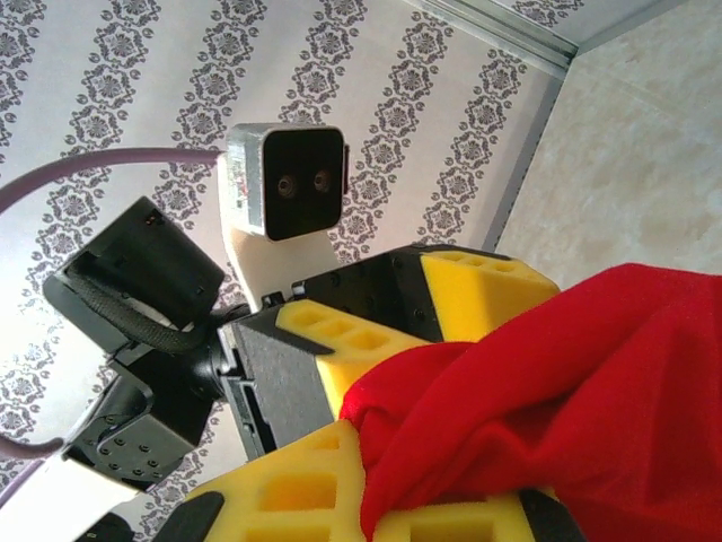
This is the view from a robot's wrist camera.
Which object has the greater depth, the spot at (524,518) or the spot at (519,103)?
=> The spot at (519,103) is farther.
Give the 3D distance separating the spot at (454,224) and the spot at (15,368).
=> Straight line: 729 mm.
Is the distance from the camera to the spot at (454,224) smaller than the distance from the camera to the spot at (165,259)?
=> No
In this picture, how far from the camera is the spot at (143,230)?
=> Looks like 208 mm.
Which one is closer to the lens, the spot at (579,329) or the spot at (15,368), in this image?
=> The spot at (579,329) is closer.
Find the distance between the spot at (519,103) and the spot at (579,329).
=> Approximately 739 mm.
